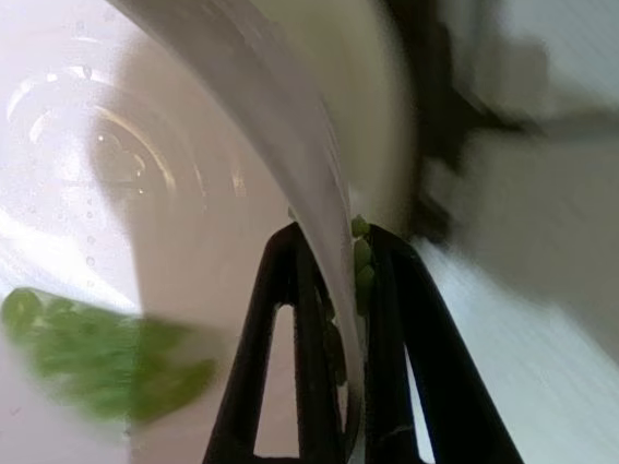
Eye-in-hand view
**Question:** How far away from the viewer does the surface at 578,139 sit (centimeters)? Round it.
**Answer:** 40 cm.

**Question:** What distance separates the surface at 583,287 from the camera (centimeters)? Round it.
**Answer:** 39 cm.

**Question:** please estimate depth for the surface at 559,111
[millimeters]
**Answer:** 396 mm.

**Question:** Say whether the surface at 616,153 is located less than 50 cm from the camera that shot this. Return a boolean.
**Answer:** True

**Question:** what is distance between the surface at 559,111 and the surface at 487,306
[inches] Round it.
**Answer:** 4 in.

